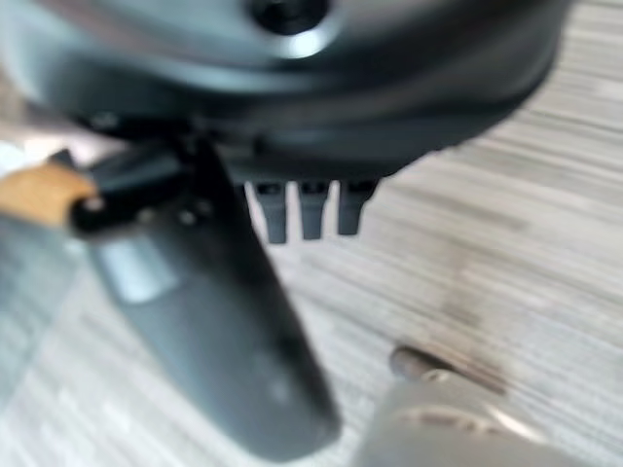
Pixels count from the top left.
### Give me the range from the camera to point 277,163.
About 7.3 centimetres.

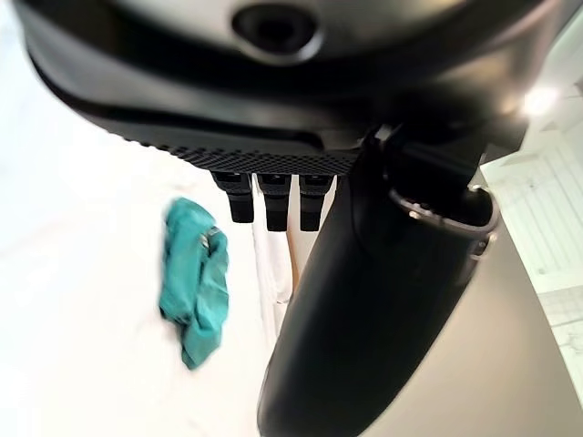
### Give me the range from the camera to point 265,187.
About 13.4 centimetres.

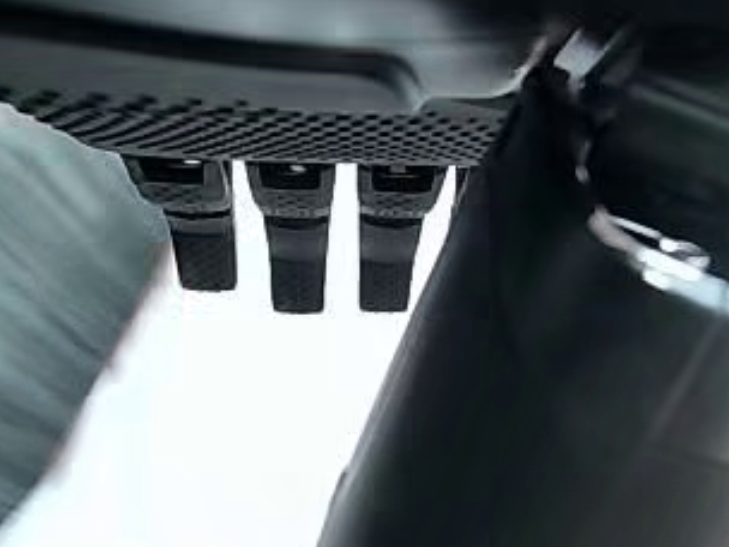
### Give me the range from the camera to point 665,421.
About 6.0 centimetres.

